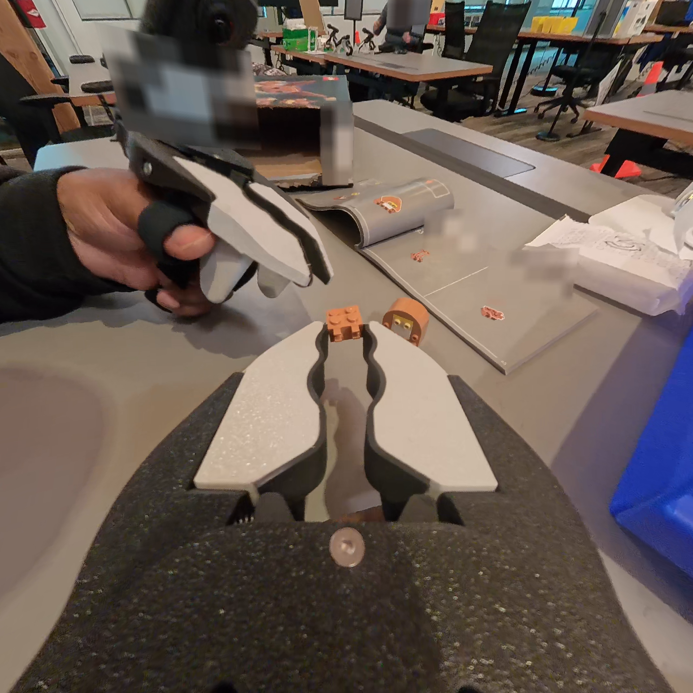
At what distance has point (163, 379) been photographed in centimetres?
20.8

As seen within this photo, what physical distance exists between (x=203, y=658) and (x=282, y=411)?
0.048 m

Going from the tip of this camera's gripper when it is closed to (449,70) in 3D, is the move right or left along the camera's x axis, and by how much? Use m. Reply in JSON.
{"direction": "right", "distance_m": 0.692}

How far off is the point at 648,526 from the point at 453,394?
0.372 feet

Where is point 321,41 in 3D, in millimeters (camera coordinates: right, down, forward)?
(-244, -2963, 2826)

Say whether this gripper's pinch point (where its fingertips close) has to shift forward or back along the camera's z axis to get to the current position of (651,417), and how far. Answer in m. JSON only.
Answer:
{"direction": "forward", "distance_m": 0.041}

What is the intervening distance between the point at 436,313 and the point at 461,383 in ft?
0.538

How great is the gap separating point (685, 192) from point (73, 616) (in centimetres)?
57.8

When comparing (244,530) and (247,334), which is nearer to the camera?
(244,530)

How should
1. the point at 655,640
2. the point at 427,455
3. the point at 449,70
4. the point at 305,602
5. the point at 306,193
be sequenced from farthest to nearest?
the point at 449,70 > the point at 306,193 > the point at 655,640 > the point at 427,455 > the point at 305,602

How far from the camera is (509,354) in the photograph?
220 millimetres

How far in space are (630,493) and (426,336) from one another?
0.144m

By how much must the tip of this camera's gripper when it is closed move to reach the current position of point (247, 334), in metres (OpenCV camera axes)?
(-0.081, 0.000, 0.092)

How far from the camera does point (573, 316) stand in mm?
247

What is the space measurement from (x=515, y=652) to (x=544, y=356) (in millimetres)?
225

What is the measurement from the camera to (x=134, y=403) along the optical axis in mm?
196

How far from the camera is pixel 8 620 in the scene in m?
0.127

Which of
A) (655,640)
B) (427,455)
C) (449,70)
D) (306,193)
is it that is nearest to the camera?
(427,455)

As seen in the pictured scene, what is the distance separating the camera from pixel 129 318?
247mm

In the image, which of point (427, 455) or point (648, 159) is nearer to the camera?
point (427, 455)

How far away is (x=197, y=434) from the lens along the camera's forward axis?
0.073m

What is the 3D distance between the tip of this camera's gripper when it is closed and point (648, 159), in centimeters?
183.1

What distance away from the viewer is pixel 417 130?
597mm

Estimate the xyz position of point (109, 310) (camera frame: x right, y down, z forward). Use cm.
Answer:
(-20.7, -3.2, 25.4)

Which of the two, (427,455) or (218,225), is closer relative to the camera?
(427,455)

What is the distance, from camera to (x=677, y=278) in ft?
0.770

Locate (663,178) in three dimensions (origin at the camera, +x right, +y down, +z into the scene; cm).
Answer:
(276.3, -146.2, 253.1)
